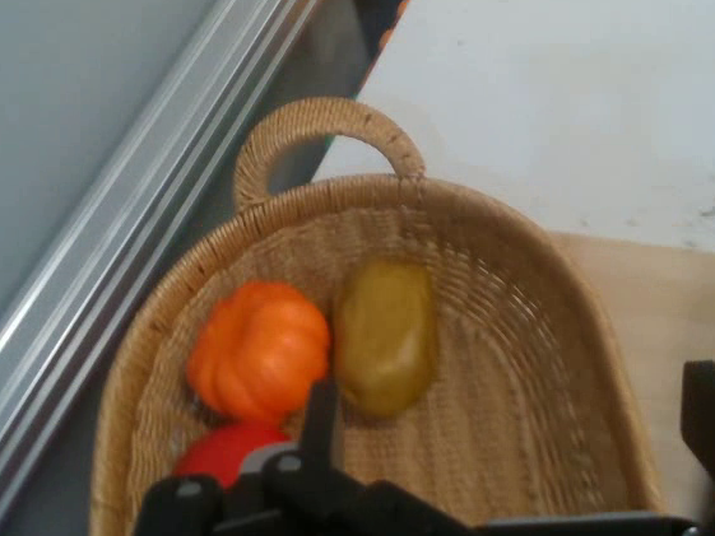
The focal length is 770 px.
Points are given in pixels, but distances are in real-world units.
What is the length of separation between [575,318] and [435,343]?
2.95 inches

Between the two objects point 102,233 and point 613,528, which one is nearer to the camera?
point 613,528

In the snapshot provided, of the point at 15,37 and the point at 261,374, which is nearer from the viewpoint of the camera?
the point at 261,374

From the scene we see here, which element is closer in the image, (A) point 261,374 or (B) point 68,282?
(A) point 261,374

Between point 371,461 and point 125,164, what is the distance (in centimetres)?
37.4

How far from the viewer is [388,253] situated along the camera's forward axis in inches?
18.70

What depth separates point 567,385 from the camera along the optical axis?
0.398 metres

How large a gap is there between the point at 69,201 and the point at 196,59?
0.174 metres

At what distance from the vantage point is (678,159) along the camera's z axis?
0.505 m

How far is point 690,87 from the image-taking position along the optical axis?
1.740 feet

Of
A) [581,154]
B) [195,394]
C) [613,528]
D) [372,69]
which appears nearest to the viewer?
[613,528]

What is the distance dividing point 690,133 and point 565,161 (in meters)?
0.081

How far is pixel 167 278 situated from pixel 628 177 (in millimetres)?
301

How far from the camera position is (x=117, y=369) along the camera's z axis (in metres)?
0.410

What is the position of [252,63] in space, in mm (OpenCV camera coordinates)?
(-96, -189, 713)

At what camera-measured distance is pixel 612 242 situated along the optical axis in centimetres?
47.2

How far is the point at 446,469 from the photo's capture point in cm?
41.8

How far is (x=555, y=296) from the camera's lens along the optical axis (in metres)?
0.400

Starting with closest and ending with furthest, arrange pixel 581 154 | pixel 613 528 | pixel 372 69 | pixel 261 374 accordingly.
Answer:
pixel 613 528 < pixel 261 374 < pixel 581 154 < pixel 372 69

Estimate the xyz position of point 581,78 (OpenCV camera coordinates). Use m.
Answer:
(0.161, -0.137, 0.555)

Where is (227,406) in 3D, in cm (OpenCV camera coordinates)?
(-6.7, 7.2, 40.0)

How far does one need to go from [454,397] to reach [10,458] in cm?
34.3

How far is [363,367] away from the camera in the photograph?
15.57 inches
